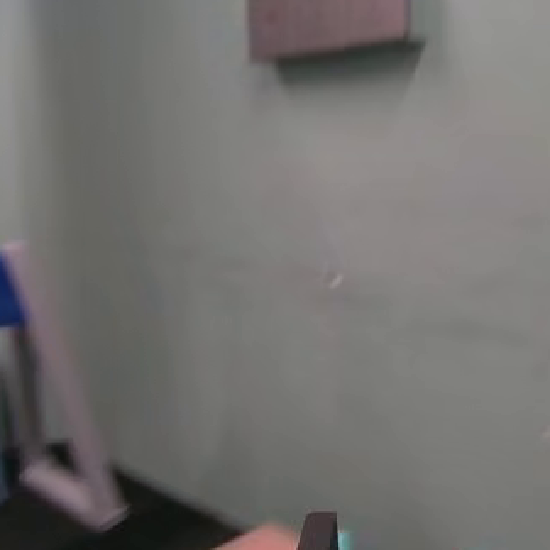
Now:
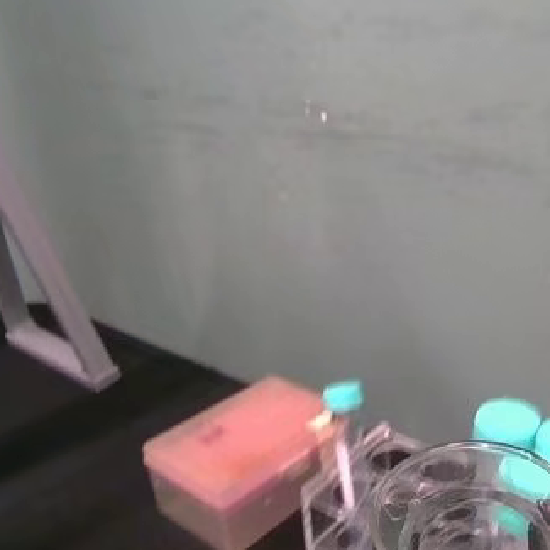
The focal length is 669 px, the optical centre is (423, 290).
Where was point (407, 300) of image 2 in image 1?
[406, 456]
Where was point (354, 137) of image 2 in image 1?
[364, 301]
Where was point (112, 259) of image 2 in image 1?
[130, 401]
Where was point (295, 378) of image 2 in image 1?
[294, 529]
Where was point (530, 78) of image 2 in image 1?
[522, 258]
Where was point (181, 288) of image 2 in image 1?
[193, 433]
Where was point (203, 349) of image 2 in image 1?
[207, 495]
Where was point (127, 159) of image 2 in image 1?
[157, 309]
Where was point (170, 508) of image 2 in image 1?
out of view
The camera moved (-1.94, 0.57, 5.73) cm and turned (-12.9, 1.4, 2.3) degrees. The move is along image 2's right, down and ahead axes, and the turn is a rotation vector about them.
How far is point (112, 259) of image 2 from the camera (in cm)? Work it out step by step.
Match in image 1: (130, 401)
Lens distortion: small
Corrected for the turn = (130, 401) rotated by (12.9, -1.4, -2.3) degrees = (116, 262)
Shift in x = 116 - 112 = 4 px, too small to triangulate
Depth by eye ≈ 123.0 cm
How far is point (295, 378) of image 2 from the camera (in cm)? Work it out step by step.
Match in image 1: (294, 529)
Lens distortion: small
Corrected for the turn = (294, 529) rotated by (12.9, -1.4, -2.3) degrees = (290, 375)
Shift in x = 290 - 295 = -5 px, too small to triangulate
Depth by eye ≈ 104.2 cm
